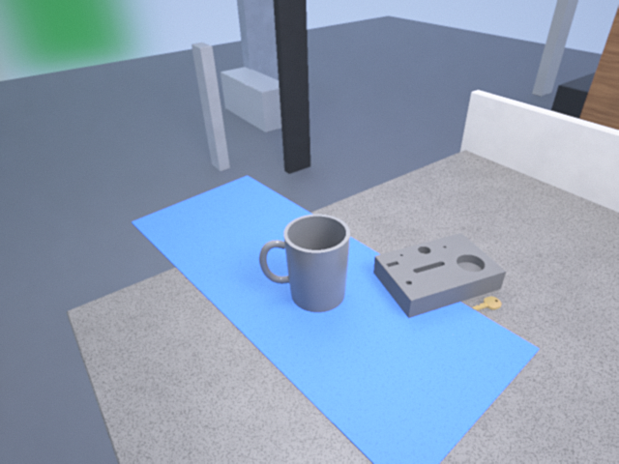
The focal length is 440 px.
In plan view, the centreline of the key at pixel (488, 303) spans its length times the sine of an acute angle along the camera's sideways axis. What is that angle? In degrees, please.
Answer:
roughly 72 deg
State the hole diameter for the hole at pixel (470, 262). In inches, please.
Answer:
roughly 1.4 inches
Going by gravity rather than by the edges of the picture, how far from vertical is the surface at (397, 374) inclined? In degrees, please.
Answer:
roughly 90 deg
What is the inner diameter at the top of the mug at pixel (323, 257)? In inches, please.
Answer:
roughly 2.8 inches
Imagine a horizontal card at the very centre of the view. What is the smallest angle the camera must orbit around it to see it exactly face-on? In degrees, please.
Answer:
roughly 55 deg
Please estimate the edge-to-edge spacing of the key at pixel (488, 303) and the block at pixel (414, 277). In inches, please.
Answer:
roughly 0.3 inches
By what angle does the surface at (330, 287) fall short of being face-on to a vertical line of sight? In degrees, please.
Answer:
roughly 87 deg
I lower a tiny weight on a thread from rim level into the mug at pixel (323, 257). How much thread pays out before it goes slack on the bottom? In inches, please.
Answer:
roughly 3.7 inches
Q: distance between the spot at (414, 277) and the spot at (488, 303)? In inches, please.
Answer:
roughly 3.9 inches
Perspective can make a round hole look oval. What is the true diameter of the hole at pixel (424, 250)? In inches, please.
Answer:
roughly 0.7 inches
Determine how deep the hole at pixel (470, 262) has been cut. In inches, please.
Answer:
roughly 0.5 inches
